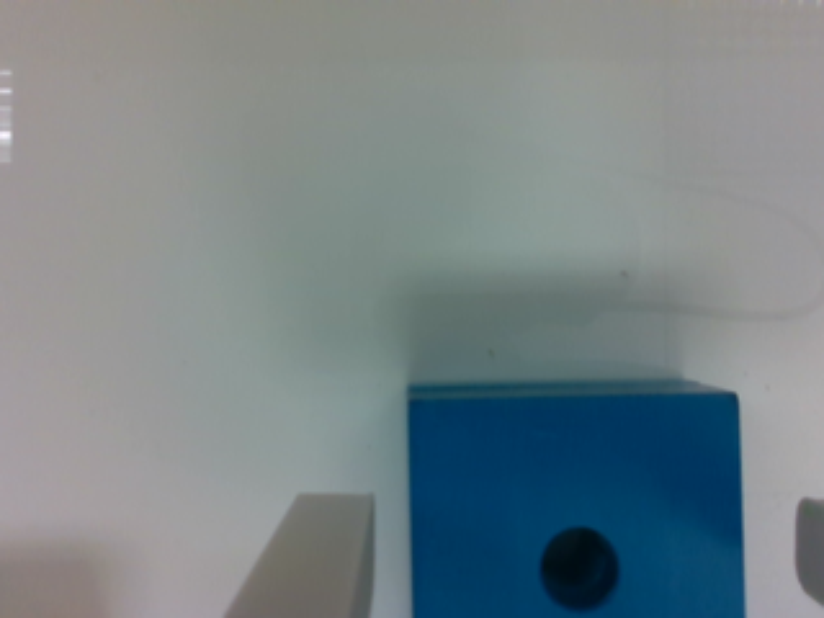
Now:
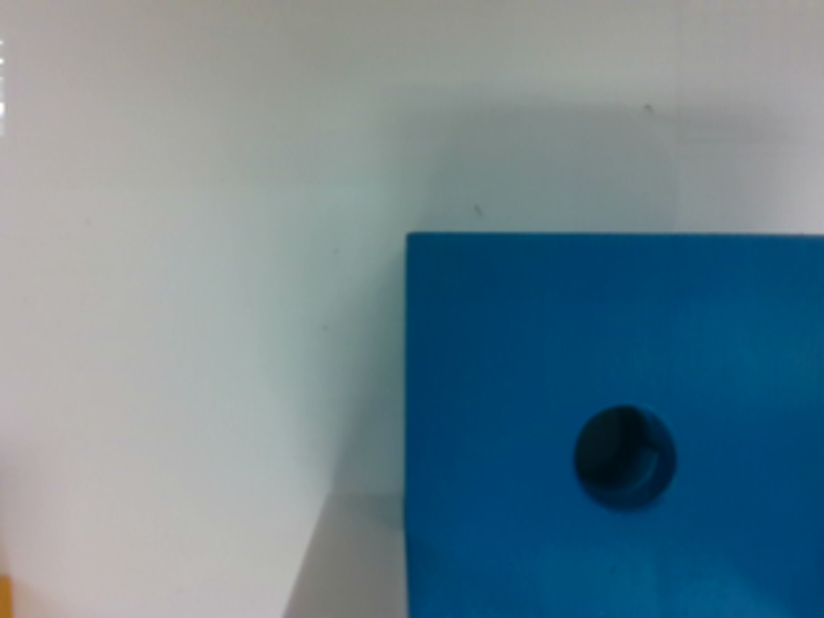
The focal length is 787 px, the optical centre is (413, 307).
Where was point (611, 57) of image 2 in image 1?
[595, 238]
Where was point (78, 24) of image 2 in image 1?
[181, 211]
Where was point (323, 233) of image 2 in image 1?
[369, 372]
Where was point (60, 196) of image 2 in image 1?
[164, 344]
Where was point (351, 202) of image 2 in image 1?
[392, 348]
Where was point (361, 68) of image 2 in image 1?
[401, 245]
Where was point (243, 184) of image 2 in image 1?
[307, 334]
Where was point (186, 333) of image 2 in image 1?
[261, 451]
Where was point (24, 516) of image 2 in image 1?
[131, 596]
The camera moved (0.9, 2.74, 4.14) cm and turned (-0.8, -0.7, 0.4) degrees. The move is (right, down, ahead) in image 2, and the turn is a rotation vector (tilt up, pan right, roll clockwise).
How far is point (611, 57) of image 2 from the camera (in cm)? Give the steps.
Same point in image 1: (595, 238)
Lens distortion: small
With the camera's turn undone = (595, 238) rotated by (0.8, 0.7, -0.4) degrees = (605, 225)
Parallax in y = 225 - 57 = 168 px
Pixels from centre = 225 - 307 = -82 px
Depth = (focal length * move down - pixels from centre * move ahead) / parallax = (787 * 2.74 - (-82) * 4.14) / 168 = (2156.38 - (-339.48)) / 168 = 2495.86 / 168 = 14.9 cm
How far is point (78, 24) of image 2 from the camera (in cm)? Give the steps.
Same point in image 1: (181, 211)
Lens distortion: small
With the camera's turn undone = (181, 211) rotated by (0.8, 0.7, -0.4) degrees = (190, 202)
Parallax in y = 202 - 24 = 178 px
Pixels from centre = 202 - 307 = -105 px
Depth = (focal length * move down - pixels from centre * move ahead) / parallax = (787 * 2.74 - (-105) * 4.14) / 178 = (2156.38 - (-434.7)) / 178 = 2591.08 / 178 = 14.6 cm
